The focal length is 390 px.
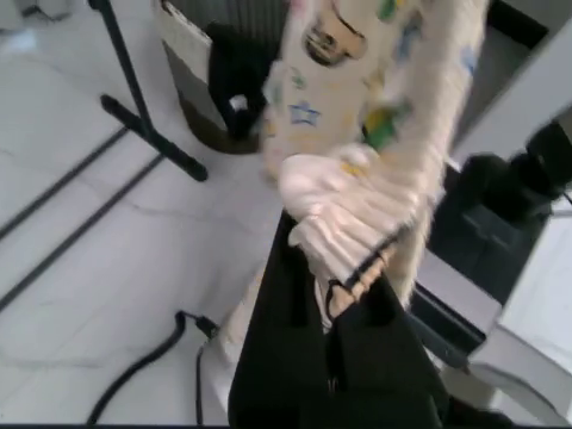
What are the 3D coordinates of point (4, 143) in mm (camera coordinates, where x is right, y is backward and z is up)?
(-775, -1042, 195)

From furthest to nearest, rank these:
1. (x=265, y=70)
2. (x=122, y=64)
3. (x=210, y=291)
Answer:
1. (x=210, y=291)
2. (x=122, y=64)
3. (x=265, y=70)

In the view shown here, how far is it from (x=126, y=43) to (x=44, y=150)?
0.45m

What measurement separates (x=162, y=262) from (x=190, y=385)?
0.30 m

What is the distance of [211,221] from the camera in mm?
1022

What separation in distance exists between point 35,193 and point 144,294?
1.340 feet

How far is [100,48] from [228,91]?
0.81 metres

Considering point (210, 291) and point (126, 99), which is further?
point (126, 99)

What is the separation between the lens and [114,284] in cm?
92.4

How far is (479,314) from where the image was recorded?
0.51 m

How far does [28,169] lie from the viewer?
1.02m

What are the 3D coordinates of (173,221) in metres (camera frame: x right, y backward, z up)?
(-0.294, -1.008, -0.018)

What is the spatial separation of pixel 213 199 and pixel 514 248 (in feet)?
2.37

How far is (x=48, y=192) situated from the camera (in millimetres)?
994

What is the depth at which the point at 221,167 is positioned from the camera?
3.580ft

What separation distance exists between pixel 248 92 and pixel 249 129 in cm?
8.8

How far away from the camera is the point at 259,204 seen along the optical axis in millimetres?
1058

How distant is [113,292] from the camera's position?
3.005ft

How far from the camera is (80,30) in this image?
1239mm

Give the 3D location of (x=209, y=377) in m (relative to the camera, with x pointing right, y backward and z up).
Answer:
(-0.126, -0.628, -0.267)

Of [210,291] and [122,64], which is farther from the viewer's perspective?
[210,291]

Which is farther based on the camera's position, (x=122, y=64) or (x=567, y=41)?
(x=122, y=64)

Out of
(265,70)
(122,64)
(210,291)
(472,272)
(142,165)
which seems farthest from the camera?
(142,165)
